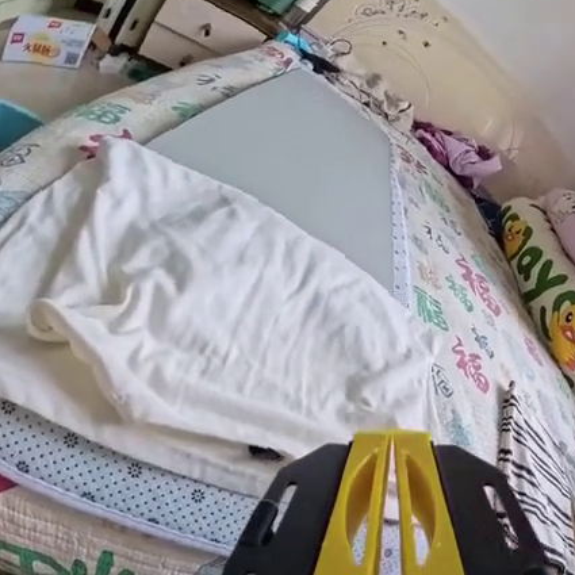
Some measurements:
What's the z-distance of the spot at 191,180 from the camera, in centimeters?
46.7 cm
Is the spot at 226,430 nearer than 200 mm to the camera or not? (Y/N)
N
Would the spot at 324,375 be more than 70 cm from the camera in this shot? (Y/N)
N
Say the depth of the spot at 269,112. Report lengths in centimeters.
84.1 cm
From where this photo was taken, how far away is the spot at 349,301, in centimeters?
46.8 cm
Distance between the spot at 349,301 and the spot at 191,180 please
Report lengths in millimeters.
241 mm
